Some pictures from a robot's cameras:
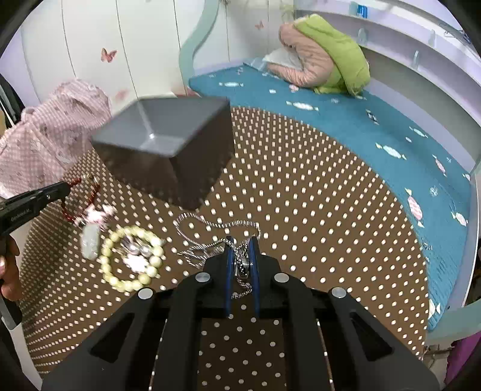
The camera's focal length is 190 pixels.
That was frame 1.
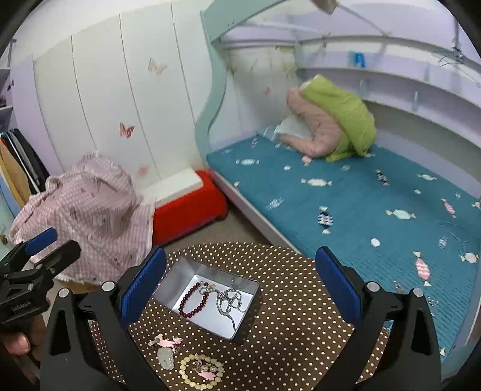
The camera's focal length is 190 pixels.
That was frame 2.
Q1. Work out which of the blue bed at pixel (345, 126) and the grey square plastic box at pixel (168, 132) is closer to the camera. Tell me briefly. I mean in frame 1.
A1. Closer: the grey square plastic box

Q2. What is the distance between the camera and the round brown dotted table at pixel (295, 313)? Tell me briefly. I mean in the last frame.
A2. Maybe 242 millimeters.

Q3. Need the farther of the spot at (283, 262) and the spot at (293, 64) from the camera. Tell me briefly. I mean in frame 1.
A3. The spot at (293, 64) is the farther one.

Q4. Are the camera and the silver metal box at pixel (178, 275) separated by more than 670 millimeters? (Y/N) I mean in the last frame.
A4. N

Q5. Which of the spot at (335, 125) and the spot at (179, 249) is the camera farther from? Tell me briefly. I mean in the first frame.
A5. The spot at (335, 125) sits farther back.

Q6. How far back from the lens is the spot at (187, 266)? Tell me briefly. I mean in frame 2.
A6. That's 305 millimeters.

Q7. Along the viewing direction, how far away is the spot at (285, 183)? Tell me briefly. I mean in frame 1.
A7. 183 millimeters.

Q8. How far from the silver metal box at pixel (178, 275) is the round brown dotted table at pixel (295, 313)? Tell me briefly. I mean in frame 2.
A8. I get 205 millimeters.

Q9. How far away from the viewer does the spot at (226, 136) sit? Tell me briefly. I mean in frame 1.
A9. 179 millimeters or so.

